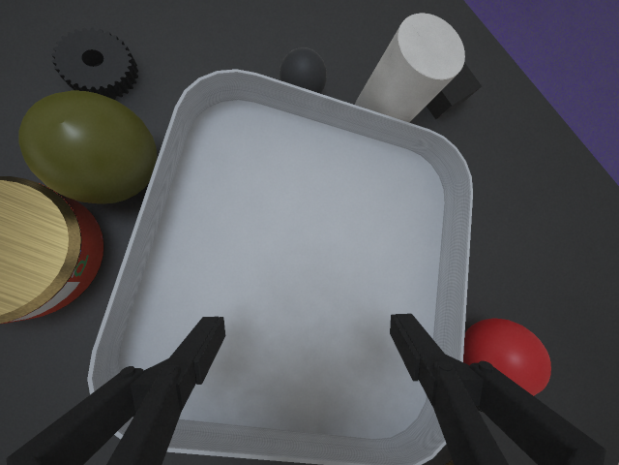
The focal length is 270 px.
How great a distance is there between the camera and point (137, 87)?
0.216m

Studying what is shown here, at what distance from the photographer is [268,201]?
0.719ft

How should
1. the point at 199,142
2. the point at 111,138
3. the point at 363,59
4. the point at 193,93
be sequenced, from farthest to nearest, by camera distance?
1. the point at 363,59
2. the point at 199,142
3. the point at 193,93
4. the point at 111,138

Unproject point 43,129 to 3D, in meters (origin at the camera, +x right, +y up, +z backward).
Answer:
(-0.135, 0.052, -0.137)

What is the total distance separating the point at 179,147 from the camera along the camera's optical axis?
0.667 feet

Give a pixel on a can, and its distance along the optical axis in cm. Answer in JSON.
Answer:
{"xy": [44, 249], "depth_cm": 15.4}

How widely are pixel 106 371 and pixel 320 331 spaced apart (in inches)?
5.48

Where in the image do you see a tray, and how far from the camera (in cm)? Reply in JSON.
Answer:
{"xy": [294, 272], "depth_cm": 21.3}

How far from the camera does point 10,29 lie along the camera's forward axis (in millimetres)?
203

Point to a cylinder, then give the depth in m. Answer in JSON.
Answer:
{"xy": [414, 68], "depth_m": 0.177}

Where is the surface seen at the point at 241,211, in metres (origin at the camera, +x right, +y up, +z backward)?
(-0.054, 0.016, -0.213)

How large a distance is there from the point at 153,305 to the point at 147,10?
0.244 meters

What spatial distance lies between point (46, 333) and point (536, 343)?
0.332 meters

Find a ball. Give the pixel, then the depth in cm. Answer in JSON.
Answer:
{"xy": [87, 147], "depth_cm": 14.2}

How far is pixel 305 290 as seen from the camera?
8.38 inches

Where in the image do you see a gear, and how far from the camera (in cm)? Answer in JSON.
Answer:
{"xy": [93, 53], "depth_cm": 20.4}

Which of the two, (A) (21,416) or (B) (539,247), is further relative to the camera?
(B) (539,247)

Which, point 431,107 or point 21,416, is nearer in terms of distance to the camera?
point 21,416

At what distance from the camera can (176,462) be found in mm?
178

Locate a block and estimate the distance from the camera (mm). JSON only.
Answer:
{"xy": [454, 92], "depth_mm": 255}

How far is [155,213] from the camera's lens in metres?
0.187

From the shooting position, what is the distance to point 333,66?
10.18 inches

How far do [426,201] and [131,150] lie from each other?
23.2cm
